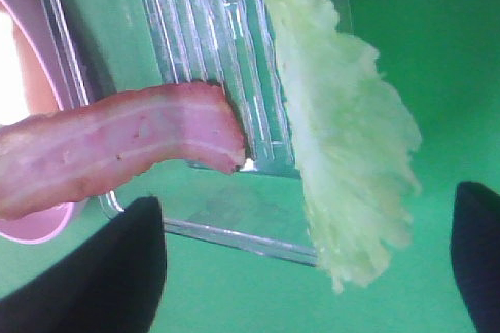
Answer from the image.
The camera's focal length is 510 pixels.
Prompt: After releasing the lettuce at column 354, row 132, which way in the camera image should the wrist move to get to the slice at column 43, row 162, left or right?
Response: left

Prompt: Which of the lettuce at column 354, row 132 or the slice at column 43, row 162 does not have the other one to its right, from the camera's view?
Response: the lettuce

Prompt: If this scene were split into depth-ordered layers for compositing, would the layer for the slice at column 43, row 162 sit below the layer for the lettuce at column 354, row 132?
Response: yes

